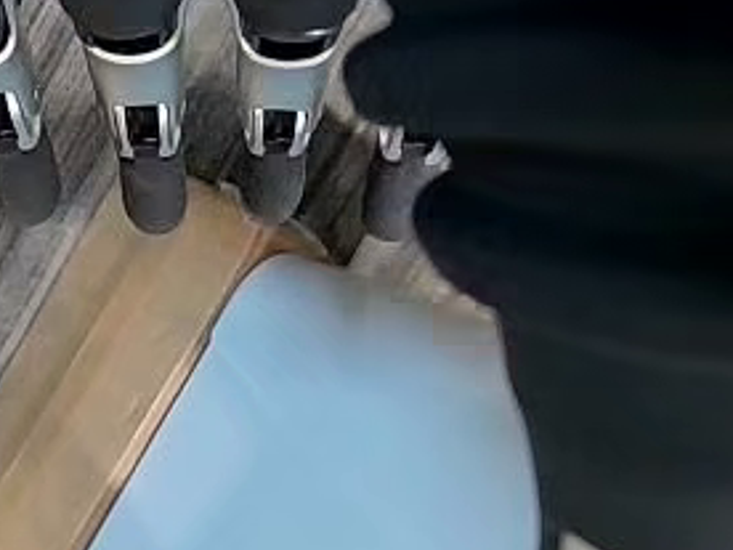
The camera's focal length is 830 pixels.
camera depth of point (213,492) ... 46.5 centimetres
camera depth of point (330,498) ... 40.5 centimetres
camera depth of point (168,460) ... 50.5 centimetres
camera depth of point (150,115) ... 15.5 centimetres
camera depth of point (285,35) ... 13.8 centimetres
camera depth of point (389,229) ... 18.2 centimetres
